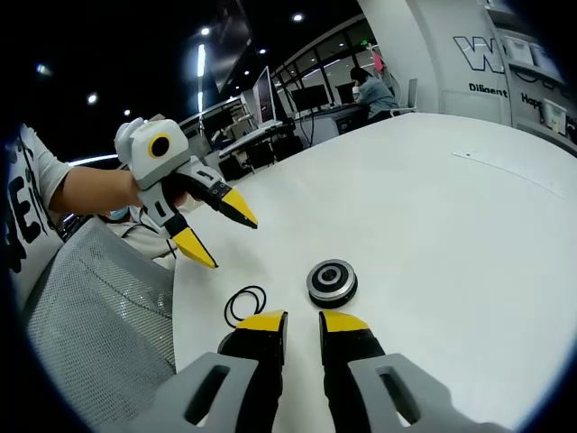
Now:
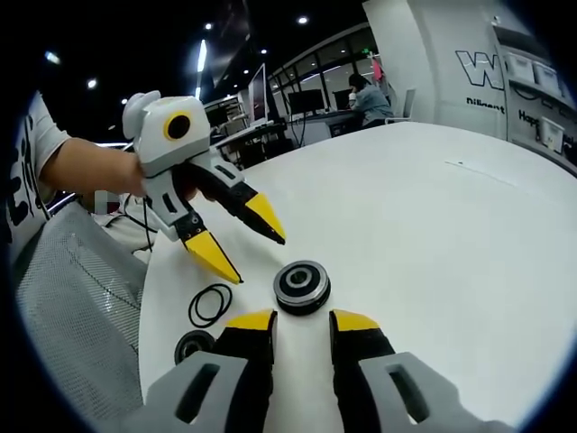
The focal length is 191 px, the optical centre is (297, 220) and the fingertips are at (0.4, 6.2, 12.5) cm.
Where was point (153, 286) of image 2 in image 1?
[183, 291]
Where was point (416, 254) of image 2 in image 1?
[430, 248]
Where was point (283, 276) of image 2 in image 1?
[315, 274]
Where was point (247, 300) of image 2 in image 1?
[281, 299]
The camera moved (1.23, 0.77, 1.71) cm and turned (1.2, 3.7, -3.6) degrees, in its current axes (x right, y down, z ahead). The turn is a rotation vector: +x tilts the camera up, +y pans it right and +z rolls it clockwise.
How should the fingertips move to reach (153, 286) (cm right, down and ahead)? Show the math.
Match in image 1: (183, 291)
Lens distortion: too large to triangulate
Depth ~ 19.3 cm
Right of the camera ~ -19.6 cm
Down from the camera ~ 9.0 cm
From the fingertips = (right, down, depth) - fingertips = (-19.6, 9.0, 19.3) - (0.4, 6.2, 12.5) = (-20.0, 2.8, 6.8) cm
Between the fingers? no
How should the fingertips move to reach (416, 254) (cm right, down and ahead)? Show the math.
Match in image 1: (430, 248)
Lens distortion: too large to triangulate
Depth ~ 14.6 cm
Right of the camera ~ 10.8 cm
Down from the camera ~ 3.1 cm
From the fingertips = (right, down, depth) - fingertips = (10.8, 3.1, 14.6) - (0.4, 6.2, 12.5) = (10.4, -3.1, 2.1) cm
Between the fingers? no
